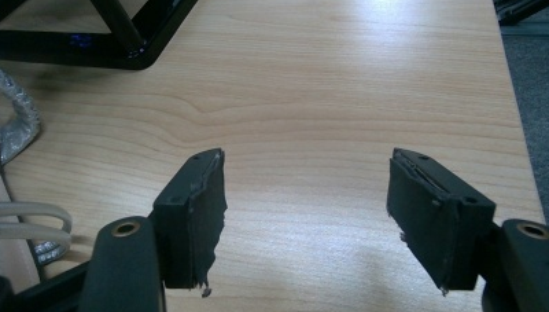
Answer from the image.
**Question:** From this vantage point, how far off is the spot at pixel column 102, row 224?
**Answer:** The camera is 17.3 cm from the spot at pixel column 102, row 224.

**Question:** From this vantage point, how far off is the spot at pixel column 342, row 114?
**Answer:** The camera is 18.7 cm from the spot at pixel column 342, row 114.

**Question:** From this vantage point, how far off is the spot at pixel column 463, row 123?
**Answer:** The camera is 17.1 cm from the spot at pixel column 463, row 123.

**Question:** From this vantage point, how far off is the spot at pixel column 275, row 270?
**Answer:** The camera is 14.5 cm from the spot at pixel column 275, row 270.

